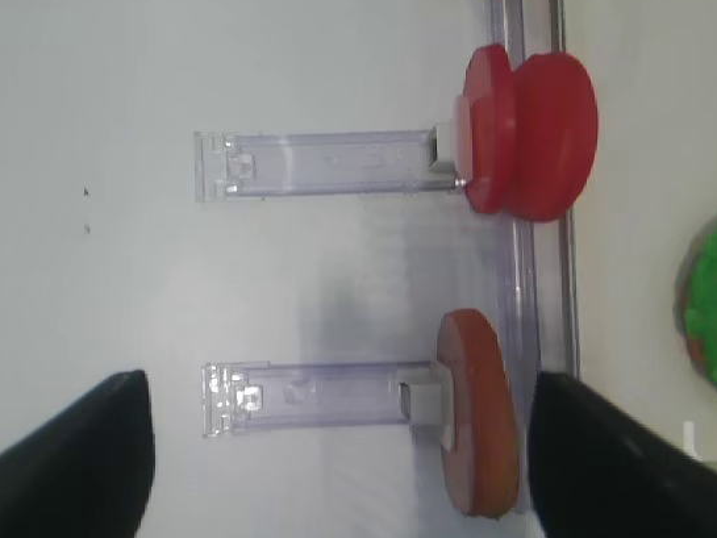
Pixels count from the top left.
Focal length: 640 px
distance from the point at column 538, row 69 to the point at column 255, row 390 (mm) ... 219
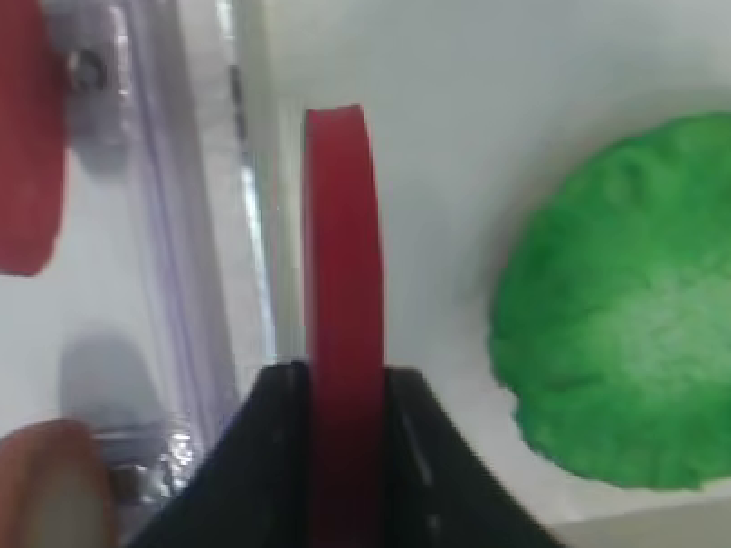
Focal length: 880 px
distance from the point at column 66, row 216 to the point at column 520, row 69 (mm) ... 132
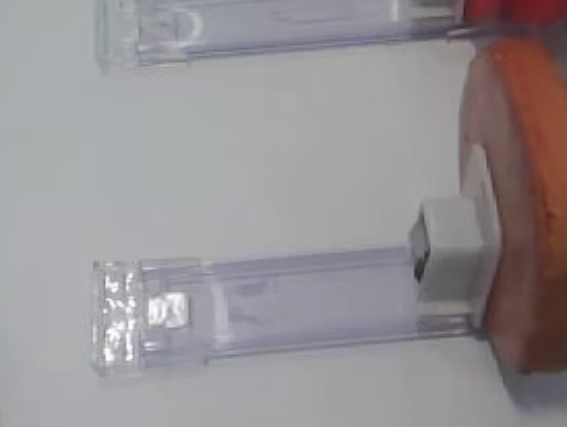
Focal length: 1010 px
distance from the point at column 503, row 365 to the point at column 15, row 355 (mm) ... 158
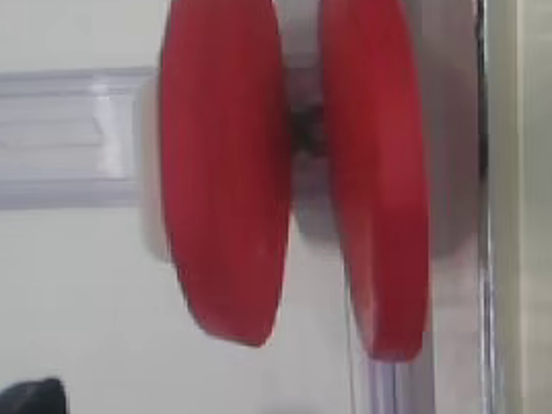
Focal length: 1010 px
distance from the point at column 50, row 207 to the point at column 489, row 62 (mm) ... 118
